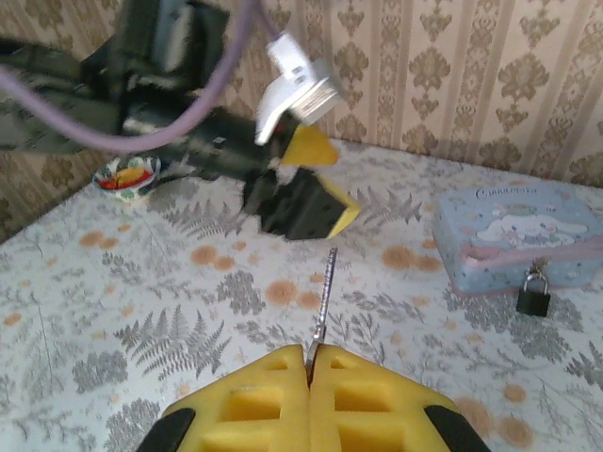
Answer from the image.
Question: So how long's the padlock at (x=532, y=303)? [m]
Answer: 0.050 m

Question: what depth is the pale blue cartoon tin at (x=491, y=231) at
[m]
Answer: 0.446 m

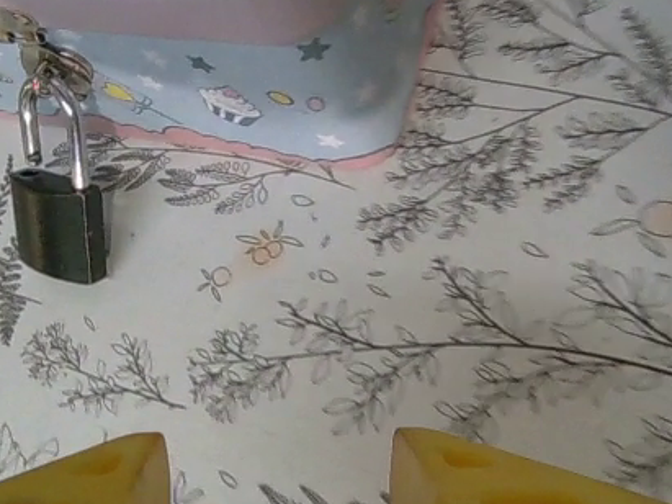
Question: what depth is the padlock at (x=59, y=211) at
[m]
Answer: 0.179 m

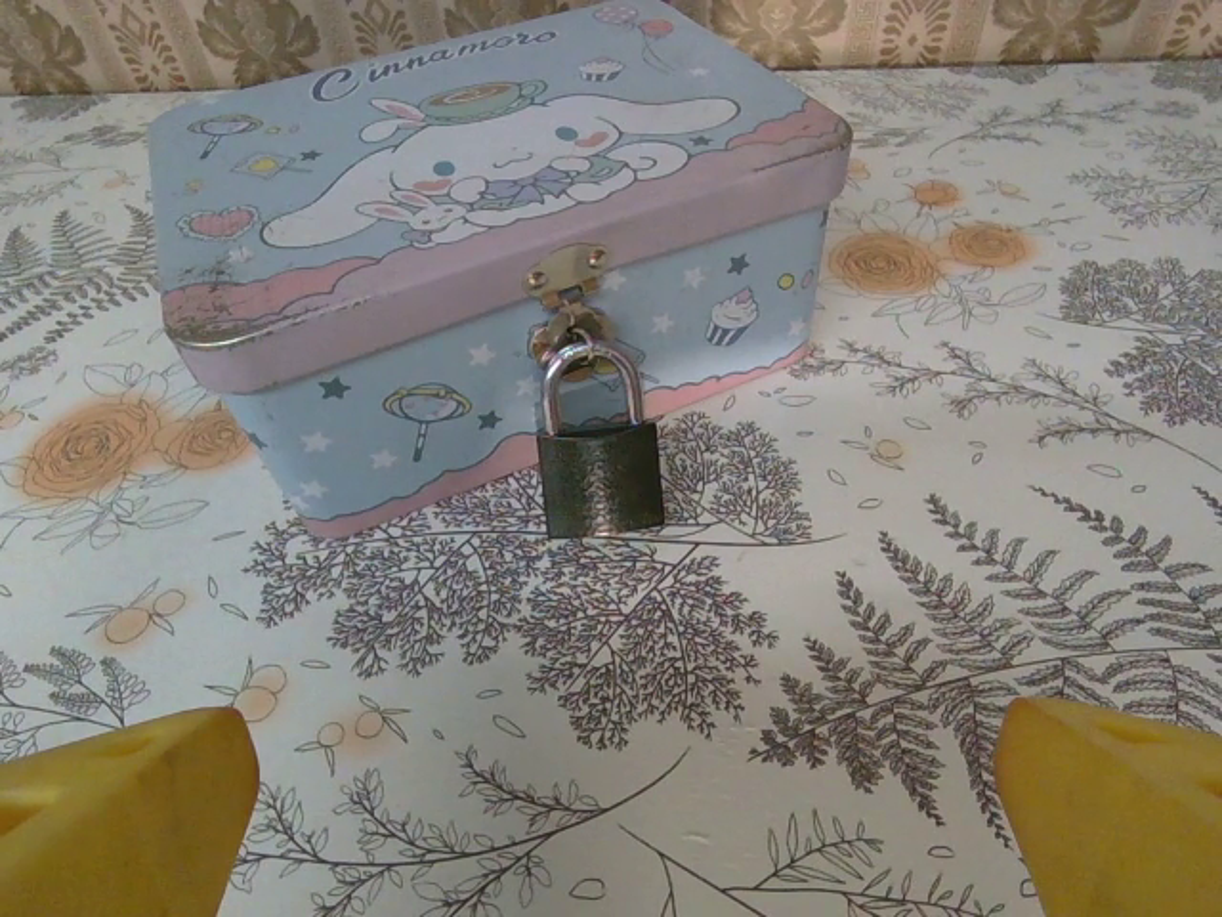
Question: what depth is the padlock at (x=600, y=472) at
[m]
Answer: 0.195 m

